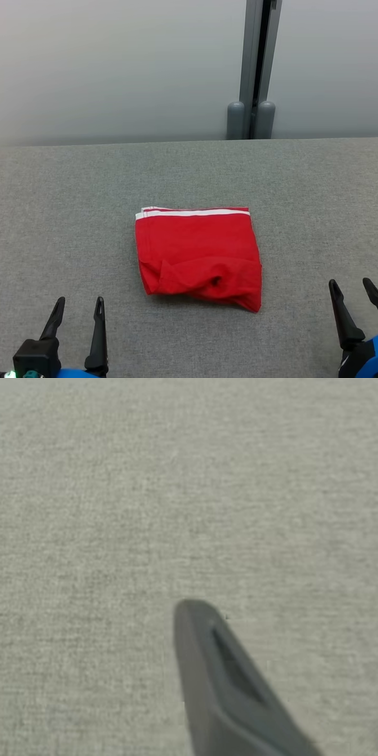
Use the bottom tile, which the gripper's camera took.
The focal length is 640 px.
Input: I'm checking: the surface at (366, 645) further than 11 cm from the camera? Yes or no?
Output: Yes.
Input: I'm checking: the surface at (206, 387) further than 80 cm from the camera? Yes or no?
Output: No.
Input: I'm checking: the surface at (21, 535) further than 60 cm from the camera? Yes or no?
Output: No.
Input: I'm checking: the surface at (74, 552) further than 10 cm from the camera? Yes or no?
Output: Yes.
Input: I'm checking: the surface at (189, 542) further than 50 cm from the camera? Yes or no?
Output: No.
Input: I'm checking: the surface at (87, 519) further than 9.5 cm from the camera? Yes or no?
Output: Yes.
